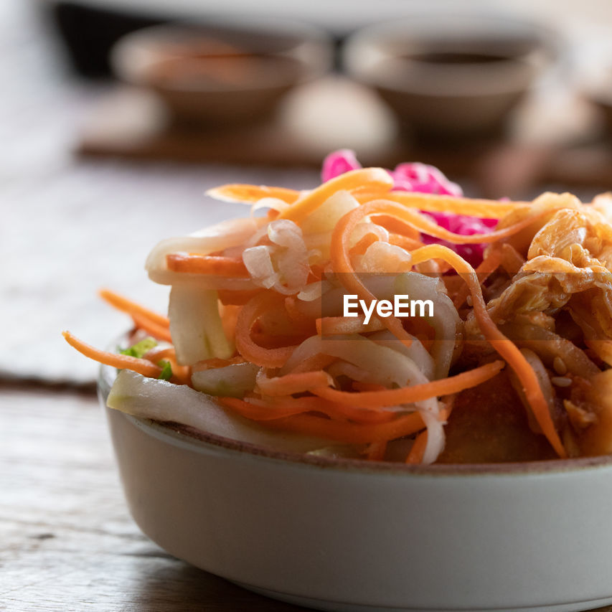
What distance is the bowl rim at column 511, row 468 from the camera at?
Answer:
27.6 centimeters
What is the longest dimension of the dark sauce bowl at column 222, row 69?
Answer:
10.5 centimeters
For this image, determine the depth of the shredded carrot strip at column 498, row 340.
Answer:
28.9 centimeters
